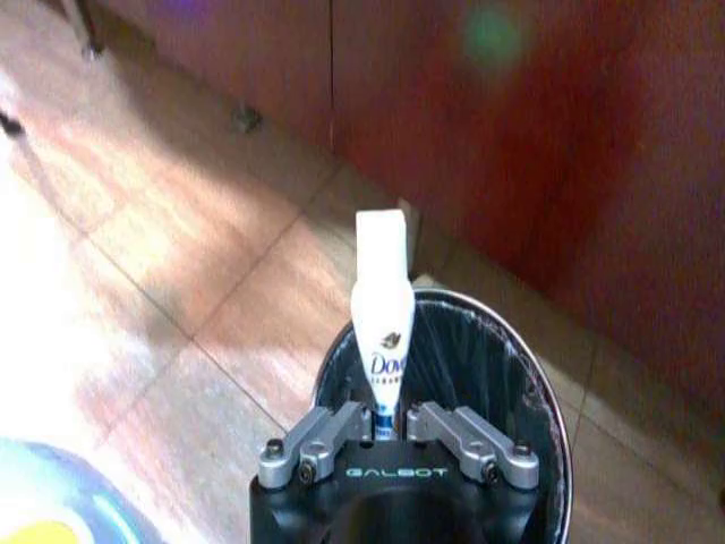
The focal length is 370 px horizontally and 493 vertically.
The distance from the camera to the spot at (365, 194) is 82.9 cm.
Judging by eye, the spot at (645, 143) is 33.4 cm from the camera.
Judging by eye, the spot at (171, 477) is 55.2 cm from the camera.
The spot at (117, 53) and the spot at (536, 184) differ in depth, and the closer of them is the spot at (536, 184).
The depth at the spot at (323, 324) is 67.5 cm.
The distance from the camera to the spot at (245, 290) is 69.9 cm.
